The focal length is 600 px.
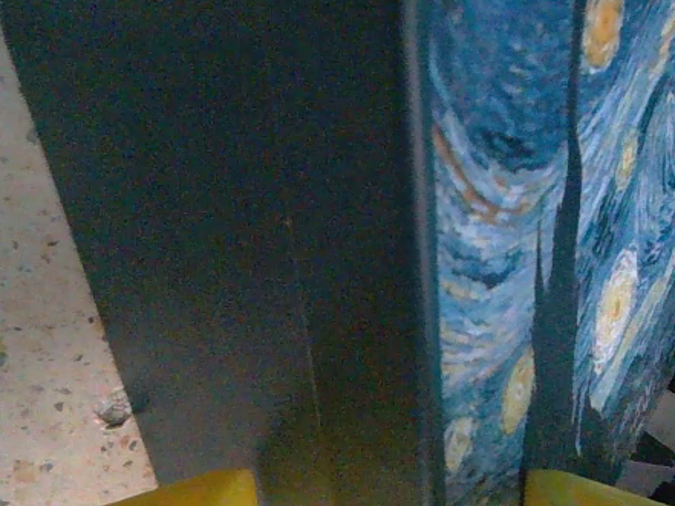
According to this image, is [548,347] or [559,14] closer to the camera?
[559,14]

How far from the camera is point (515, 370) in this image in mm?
74

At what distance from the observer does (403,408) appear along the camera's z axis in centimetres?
6.0

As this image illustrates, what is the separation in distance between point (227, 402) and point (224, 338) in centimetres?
1.3

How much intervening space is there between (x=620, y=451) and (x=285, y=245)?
0.397 ft

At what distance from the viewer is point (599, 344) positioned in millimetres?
102

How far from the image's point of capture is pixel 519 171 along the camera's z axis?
6.2cm

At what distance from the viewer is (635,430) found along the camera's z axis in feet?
0.50

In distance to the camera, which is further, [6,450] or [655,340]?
[655,340]

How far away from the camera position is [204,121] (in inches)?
2.57

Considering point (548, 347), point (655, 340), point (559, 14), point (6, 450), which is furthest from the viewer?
point (655, 340)

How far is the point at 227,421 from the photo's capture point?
9.1 centimetres

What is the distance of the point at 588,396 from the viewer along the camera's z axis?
0.10m

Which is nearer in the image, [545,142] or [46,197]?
[545,142]

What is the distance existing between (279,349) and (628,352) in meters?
0.09

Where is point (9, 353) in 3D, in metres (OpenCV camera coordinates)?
(-0.054, 0.017, 0.101)

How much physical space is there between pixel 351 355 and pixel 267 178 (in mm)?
20

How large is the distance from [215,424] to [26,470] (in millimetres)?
39

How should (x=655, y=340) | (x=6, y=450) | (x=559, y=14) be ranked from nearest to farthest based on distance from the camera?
(x=559, y=14) < (x=6, y=450) < (x=655, y=340)

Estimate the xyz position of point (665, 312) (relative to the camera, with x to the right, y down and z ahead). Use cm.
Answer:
(8.3, 1.5, 14.4)

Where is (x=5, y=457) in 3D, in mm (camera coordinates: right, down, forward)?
(-57, 35, 103)

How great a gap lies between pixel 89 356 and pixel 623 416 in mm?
116

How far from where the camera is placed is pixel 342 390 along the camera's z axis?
6.6 centimetres
